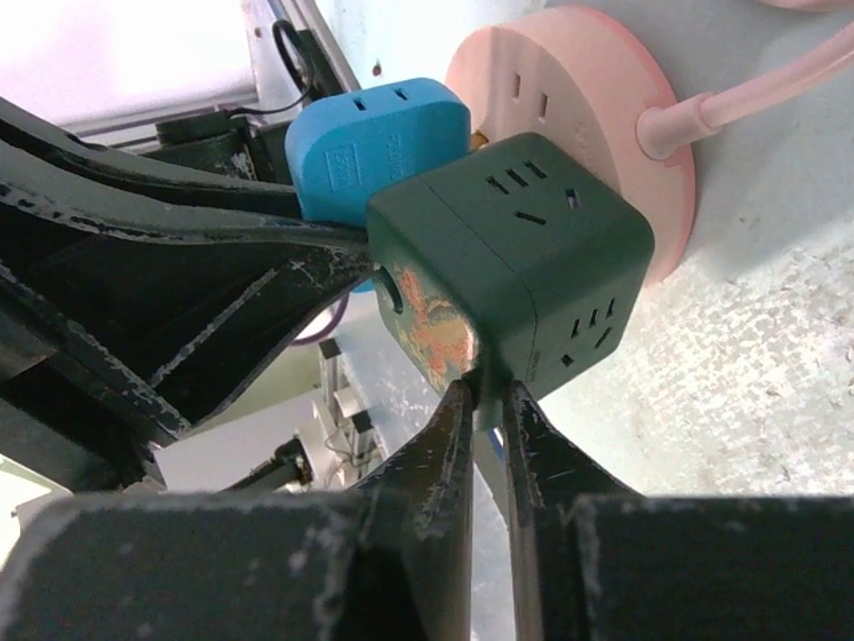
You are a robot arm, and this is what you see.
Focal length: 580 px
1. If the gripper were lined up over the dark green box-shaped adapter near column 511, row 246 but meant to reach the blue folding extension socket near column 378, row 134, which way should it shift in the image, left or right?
left
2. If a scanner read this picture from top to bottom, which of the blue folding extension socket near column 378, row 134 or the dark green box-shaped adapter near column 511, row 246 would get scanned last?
the dark green box-shaped adapter
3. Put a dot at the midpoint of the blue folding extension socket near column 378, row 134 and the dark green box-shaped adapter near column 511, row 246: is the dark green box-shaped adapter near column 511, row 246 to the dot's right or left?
right
